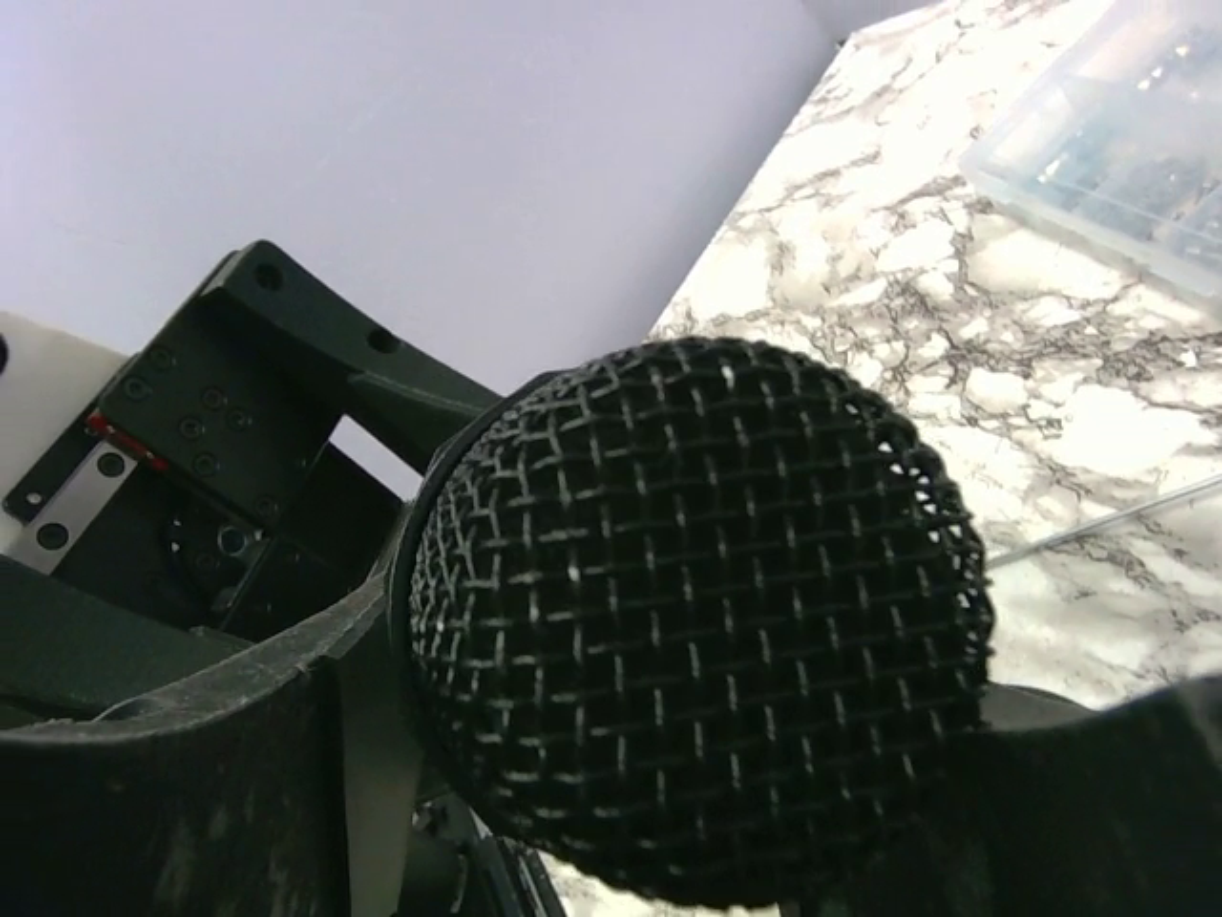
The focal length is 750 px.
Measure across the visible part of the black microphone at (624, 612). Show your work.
Actual size ≈ 6.6 cm
Endpoints: (396, 588), (988, 651)
Size in the image = sqrt((988 - 396)^2 + (651 - 588)^2) = 595 px
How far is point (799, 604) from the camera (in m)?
0.074
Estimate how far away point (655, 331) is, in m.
0.707
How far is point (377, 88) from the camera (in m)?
0.614
